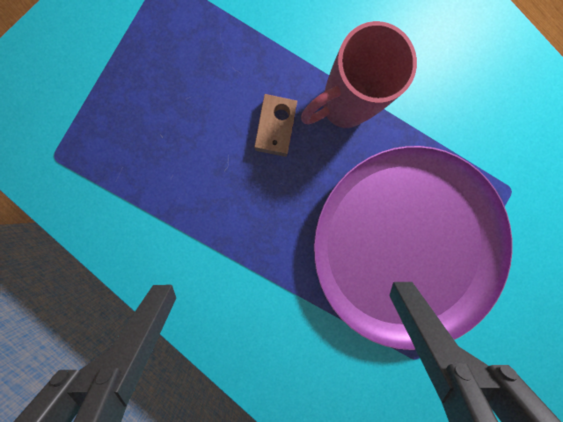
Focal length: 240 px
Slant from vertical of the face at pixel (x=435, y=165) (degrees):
62
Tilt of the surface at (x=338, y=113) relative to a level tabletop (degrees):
85
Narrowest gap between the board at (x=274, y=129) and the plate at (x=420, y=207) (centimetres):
7
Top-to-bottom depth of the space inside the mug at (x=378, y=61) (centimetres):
9
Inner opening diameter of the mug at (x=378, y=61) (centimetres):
7
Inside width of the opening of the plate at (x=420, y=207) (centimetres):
25
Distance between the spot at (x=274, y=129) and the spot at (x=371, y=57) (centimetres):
13
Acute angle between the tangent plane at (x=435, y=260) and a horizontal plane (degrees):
0
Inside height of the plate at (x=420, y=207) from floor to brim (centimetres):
2
